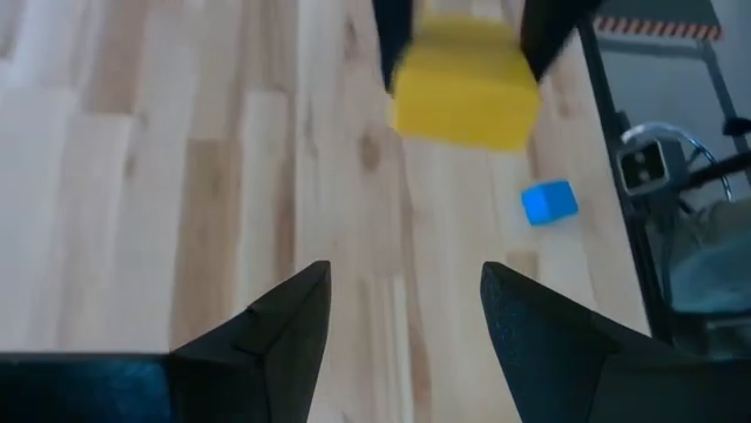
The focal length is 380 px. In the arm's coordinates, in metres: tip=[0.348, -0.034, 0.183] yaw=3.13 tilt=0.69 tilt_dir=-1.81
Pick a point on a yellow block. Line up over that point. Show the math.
Yellow block: at (465, 86)
Where the gripper would land: (346, 319)
Gap right in the picture ≈ 0.001 m
Gap up in the picture ≈ 0.033 m
Picture right, in the arm's axes = (cos(yaw), sin(yaw)) = (cos(3.13), sin(3.13)) = (-1.000, 0.012)
Picture up, in the arm's axes = (-sin(yaw), cos(yaw)) = (-0.012, -1.000)
Move = gap right × picture right + gap up × picture up = 0.001 × (-1.000, 0.012) + 0.033 × (-0.012, -1.000) = (-0.001, -0.033) m
New position = tip + move = (0.348, -0.034) + (-0.001, -0.033) = (0.347, -0.067) m
Distance to move = √((-0.001)² + (-0.033)²) = 0.033 m
Lined up before the move (within 0.02 m)? 0.033 ≥ 0.02, so no
